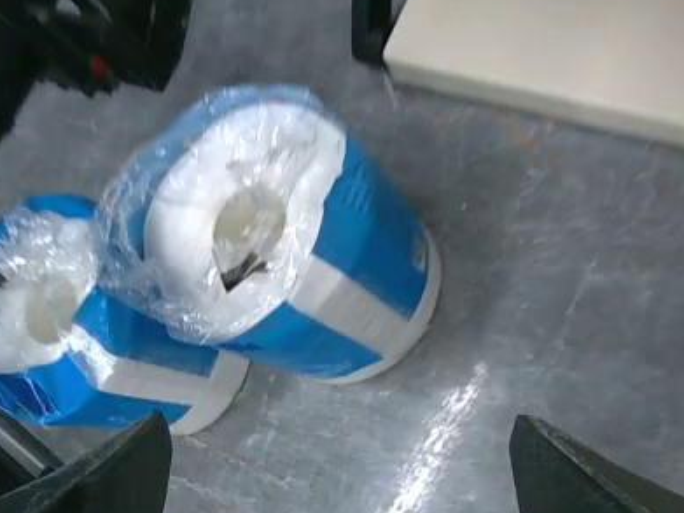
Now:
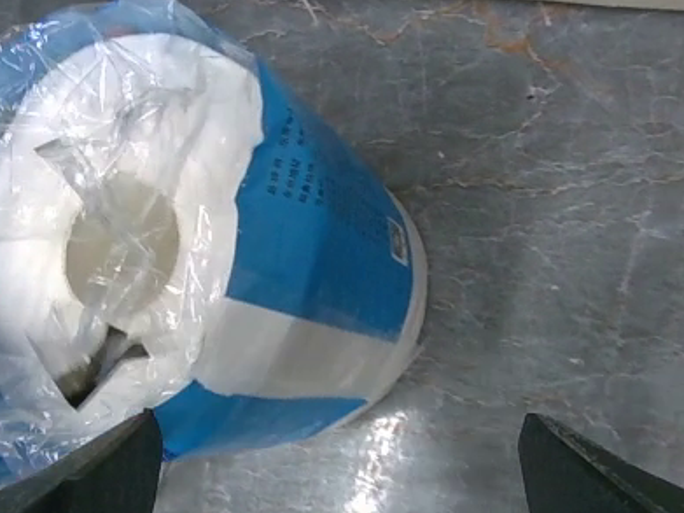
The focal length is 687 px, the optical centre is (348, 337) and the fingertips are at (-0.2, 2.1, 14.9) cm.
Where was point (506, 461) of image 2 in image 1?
[472, 419]
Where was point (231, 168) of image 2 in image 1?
[323, 187]
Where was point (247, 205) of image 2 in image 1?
[328, 208]
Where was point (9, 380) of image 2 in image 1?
[177, 280]
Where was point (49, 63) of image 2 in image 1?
[230, 112]
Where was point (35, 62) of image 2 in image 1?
[224, 111]
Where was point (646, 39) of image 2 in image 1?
[610, 150]
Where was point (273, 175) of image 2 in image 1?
[345, 194]
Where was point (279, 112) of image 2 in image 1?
[353, 160]
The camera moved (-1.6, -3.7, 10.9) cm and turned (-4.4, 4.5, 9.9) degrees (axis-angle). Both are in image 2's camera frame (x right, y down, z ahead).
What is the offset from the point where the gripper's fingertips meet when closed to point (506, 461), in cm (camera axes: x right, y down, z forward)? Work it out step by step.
Match in image 1: (472, 419)
Lens distortion: small
With the camera's turn undone = (472, 419) rotated by (4.4, -4.5, -9.9) degrees = (424, 348)
Shift in y = 348 - 461 = -113 px
Pixels from centre = 348 - 337 = 11 px
Depth = (focal length * move down - pixels from centre * move ahead) / shift = (687 * (-3.7) - 11 * 10.9) / (-113) = (-2541.9 - 119.9) / (-113) = -2661.8 / (-113) = 23.6 cm
Right of the camera = (x - centre x) * depth / focal length = (506 - 348) * 23.6 / 687 = 5.4 cm
Down from the camera = (y - centre y) * depth / focal length = (461 - 337) * 23.6 / 687 = 4.3 cm
From the fingertips = (right, down, depth) - fingertips = (5.4, 4.3, 23.6) - (-0.2, 2.1, 14.9) = (5.6, 2.2, 8.7) cm
Between the fingers? no
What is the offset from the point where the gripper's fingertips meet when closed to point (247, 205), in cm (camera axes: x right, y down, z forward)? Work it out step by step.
Match in image 1: (328, 208)
Lens distortion: small
With the camera's turn undone = (328, 208) rotated by (4.4, -4.5, -9.9) degrees = (246, 162)
Shift in y = 162 - 205 = -43 px
Pixels from centre = 162 - 337 = -175 px
Depth = (focal length * move down - pixels from centre * move ahead) / shift = (687 * (-3.7) - (-175) * 10.9) / (-43) = (-2541.9 - (-1907.5)) / (-43) = -634.4 / (-43) = 14.8 cm
Right of the camera = (x - centre x) * depth / focal length = (247 - 348) * 14.8 / 687 = -2.2 cm
Down from the camera = (y - centre y) * depth / focal length = (205 - 337) * 14.8 / 687 = -2.8 cm
From the fingertips = (right, down, depth) - fingertips = (-2.2, -2.8, 14.8) - (-0.2, 2.1, 14.9) = (-2.0, -4.9, -0.1) cm
Between the fingers? no
